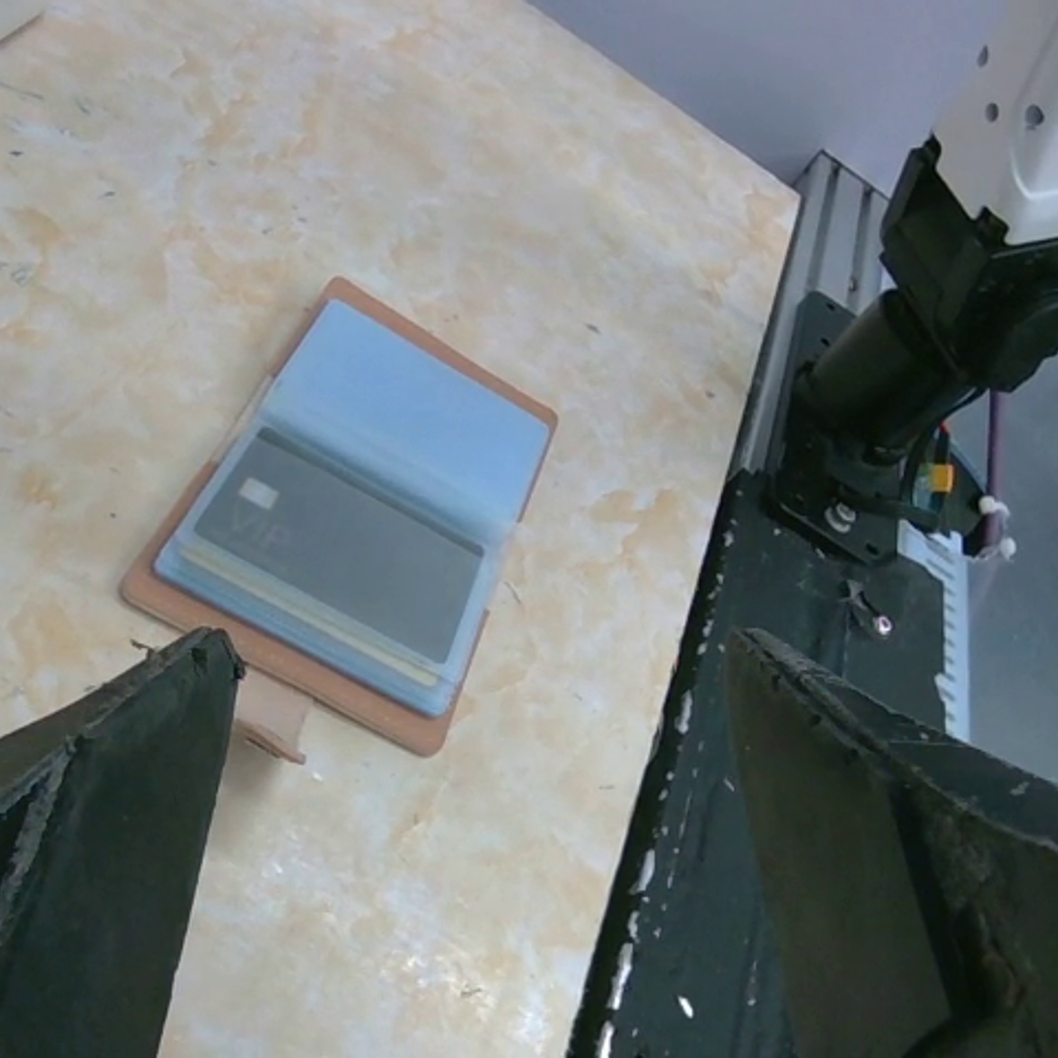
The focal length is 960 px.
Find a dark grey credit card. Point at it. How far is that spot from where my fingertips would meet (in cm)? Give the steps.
Where the fingertips would meet: pixel (476, 653), depth ≈ 14.9 cm
Dark grey credit card: pixel (294, 516), depth ≈ 29.8 cm
Ahead = object depth - fingertip depth = 29.8 - 14.9 = 14.9 cm
Right of the fingertips ≈ -5.7 cm
Down from the fingertips ≈ -2.3 cm
Distance = √(ahead² + right² + down²) = √(14.9² + (-5.7)² + (-2.3)²) = 16.1 cm
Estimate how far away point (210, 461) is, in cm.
31.0
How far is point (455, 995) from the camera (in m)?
0.25
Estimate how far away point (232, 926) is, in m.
0.23
